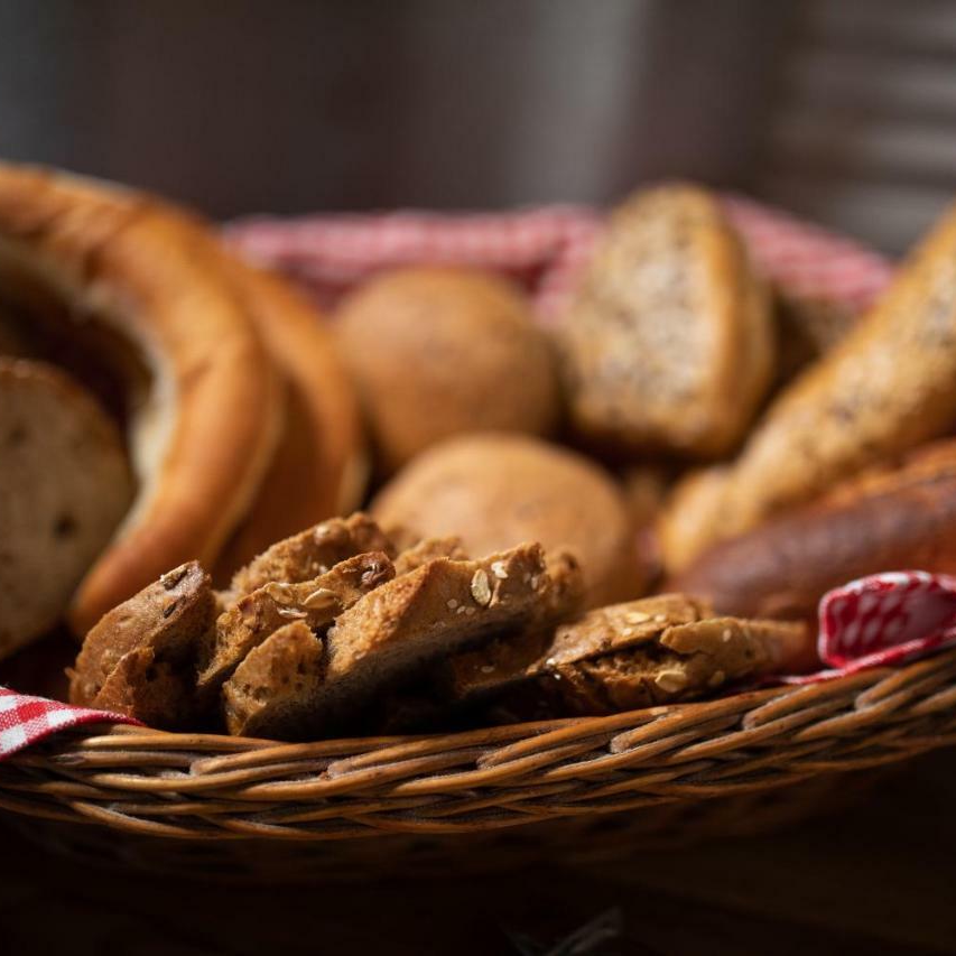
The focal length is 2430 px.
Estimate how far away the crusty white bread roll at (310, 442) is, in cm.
79.7
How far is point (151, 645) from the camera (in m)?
0.647
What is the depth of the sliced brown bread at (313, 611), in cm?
64.0
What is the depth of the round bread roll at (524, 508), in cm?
76.3
